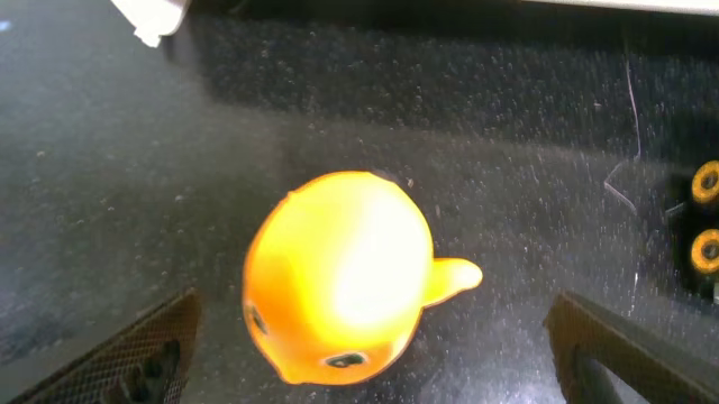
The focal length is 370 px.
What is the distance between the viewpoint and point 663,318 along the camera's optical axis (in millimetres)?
200

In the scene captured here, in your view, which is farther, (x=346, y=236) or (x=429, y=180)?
(x=429, y=180)

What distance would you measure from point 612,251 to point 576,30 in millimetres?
164

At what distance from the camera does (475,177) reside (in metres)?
0.241

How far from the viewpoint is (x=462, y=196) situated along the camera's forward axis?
238 mm

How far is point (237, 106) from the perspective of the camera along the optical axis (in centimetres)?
28.5

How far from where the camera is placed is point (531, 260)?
8.63 inches

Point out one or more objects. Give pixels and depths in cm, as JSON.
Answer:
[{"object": "orange rubber duck", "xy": [339, 276], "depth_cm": 9.9}]

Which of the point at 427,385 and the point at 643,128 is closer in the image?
the point at 427,385

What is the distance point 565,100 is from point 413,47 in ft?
0.379

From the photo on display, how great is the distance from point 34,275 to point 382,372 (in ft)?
0.843

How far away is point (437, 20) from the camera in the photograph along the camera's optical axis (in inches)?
11.18

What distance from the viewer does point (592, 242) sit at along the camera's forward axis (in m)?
0.218

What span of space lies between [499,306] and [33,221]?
13.40 inches

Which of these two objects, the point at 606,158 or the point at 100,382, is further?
the point at 606,158

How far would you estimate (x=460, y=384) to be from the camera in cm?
20.2

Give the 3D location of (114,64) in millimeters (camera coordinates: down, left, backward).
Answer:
(-121, 208, -316)

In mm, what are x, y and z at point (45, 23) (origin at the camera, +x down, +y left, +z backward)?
(-173, 294, -347)
